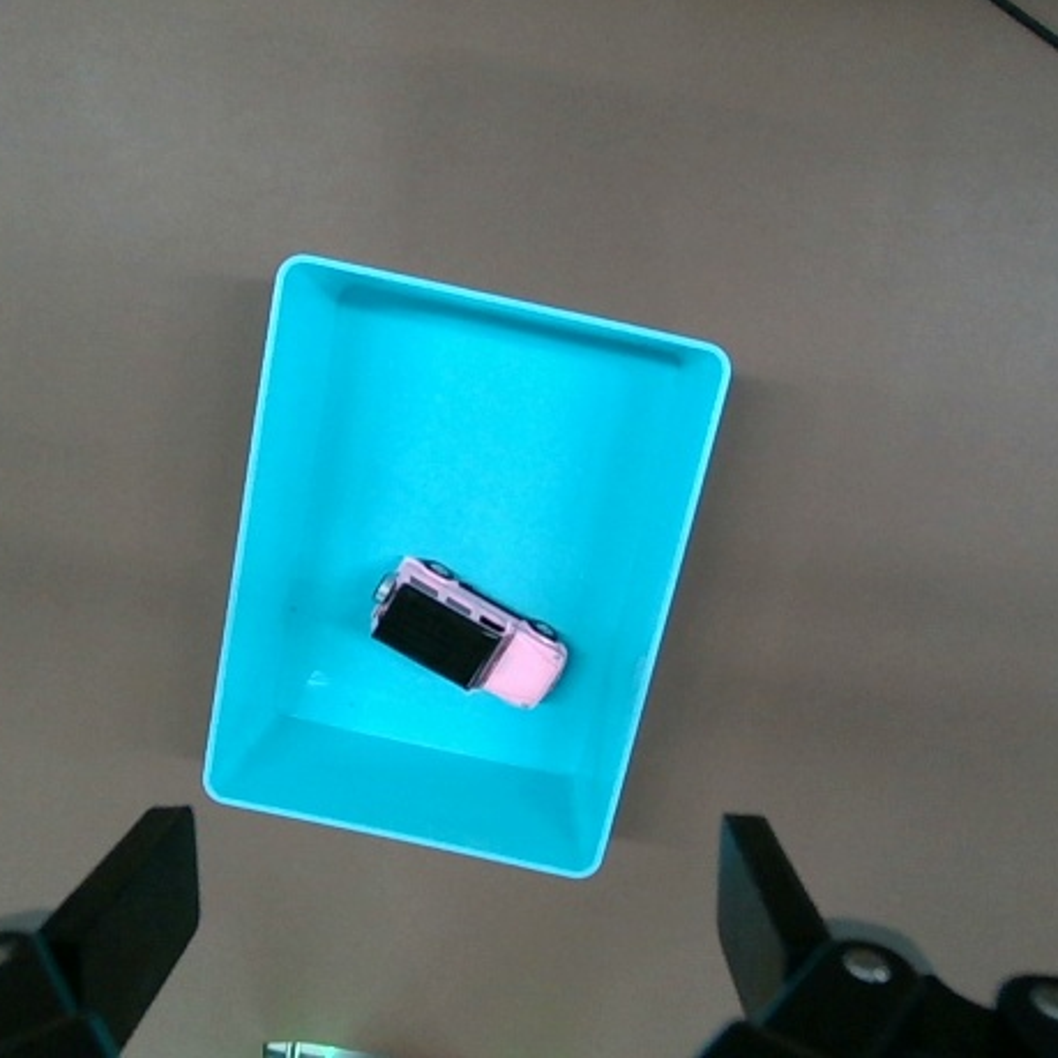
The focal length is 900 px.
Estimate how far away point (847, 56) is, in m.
0.504
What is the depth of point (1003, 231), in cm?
51.9
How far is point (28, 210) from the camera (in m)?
0.536
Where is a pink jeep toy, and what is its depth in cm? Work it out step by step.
Location: (434, 618)
Edges: (381, 585), (553, 684)
Size in the image = sqrt((553 - 381)**2 + (684 - 585)**2) = 198 px
True size ~ 12.4 cm
Distance = focal length * true size / size in the image = 900 * 12.4 / 198 = 56.4 cm
